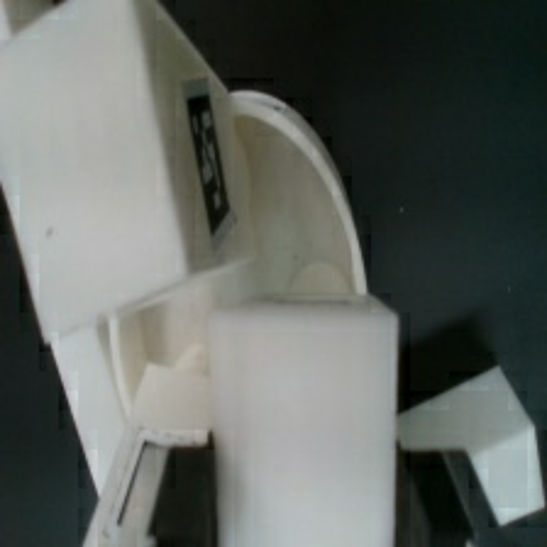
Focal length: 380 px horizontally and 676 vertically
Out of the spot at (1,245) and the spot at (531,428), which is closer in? The spot at (531,428)
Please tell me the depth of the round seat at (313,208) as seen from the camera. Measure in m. 0.140 m
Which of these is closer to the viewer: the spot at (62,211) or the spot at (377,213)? The spot at (62,211)
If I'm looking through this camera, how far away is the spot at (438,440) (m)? 0.156 m
